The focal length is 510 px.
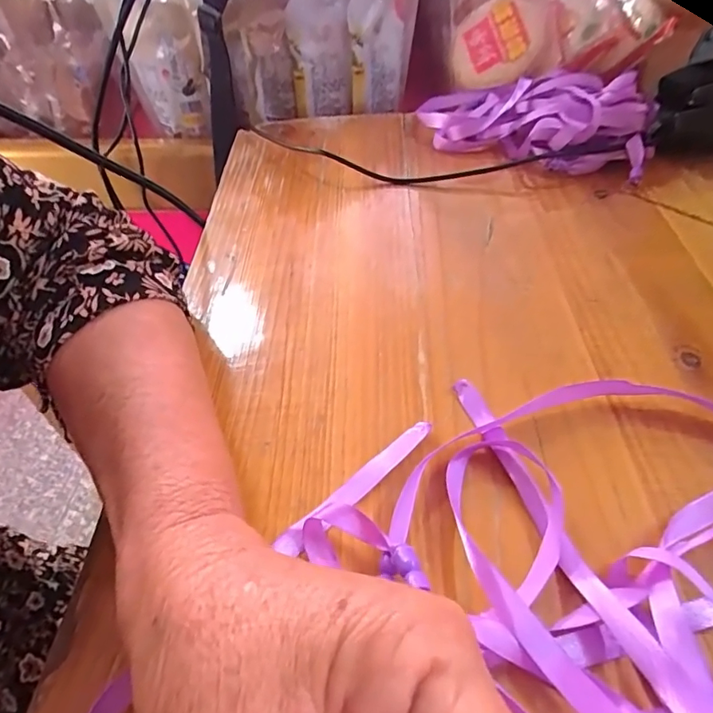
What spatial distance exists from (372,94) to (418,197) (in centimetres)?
22.4

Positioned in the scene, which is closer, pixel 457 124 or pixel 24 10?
pixel 457 124

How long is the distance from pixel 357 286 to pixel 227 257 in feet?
0.306

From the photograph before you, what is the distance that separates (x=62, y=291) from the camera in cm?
21.8

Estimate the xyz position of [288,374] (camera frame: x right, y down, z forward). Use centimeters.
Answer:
(-3.5, 0.9, 25.9)

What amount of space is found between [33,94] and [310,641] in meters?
0.591

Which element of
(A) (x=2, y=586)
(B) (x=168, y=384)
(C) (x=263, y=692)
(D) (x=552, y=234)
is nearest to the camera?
(C) (x=263, y=692)

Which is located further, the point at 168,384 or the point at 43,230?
the point at 43,230

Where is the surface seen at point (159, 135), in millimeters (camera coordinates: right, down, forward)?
(-203, -226, 522)

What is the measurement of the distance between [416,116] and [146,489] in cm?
39.1

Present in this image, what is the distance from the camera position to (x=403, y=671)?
99mm

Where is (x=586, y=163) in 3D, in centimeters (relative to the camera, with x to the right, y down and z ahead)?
(16.8, -14.1, 37.1)

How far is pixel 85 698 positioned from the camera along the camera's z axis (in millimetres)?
168

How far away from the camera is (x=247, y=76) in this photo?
0.484 metres

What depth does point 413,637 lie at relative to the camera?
4.03 inches

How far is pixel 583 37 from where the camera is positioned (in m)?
0.450

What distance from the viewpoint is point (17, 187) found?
0.222 meters

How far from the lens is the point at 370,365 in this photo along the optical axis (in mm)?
254

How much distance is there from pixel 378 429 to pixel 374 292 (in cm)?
9.4

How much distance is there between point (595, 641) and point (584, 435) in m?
0.083

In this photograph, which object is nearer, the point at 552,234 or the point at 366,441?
the point at 366,441

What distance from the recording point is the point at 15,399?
1151 mm

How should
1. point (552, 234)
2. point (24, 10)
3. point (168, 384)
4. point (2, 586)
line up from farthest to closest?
point (24, 10)
point (552, 234)
point (2, 586)
point (168, 384)
